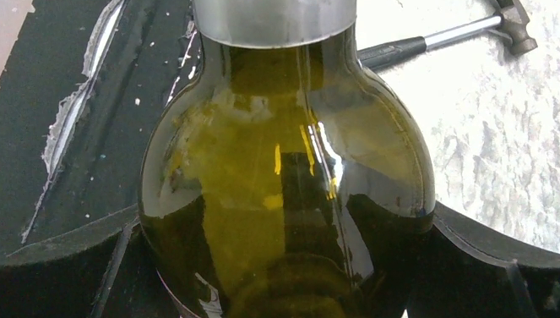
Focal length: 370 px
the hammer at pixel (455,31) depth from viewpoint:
26 centimeters
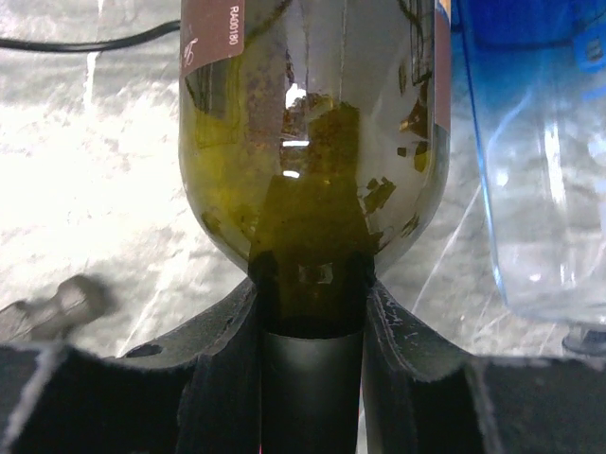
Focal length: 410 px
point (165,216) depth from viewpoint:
17 centimeters
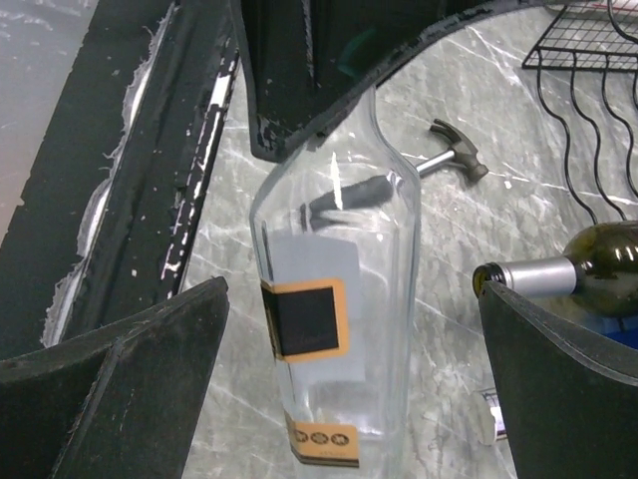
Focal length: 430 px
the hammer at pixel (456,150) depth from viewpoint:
37 centimeters
